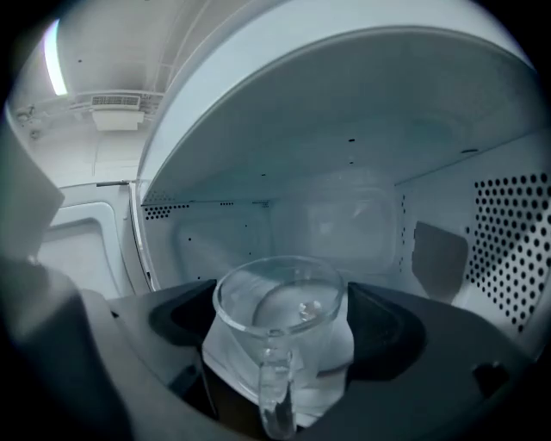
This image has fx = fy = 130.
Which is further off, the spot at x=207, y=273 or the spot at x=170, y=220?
the spot at x=207, y=273
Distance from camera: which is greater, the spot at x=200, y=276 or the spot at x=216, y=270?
the spot at x=216, y=270
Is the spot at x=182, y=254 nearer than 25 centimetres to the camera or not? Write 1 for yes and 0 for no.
1
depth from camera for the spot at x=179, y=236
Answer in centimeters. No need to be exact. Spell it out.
sixteen centimetres
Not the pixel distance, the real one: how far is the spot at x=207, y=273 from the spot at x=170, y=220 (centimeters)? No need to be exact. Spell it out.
eleven centimetres
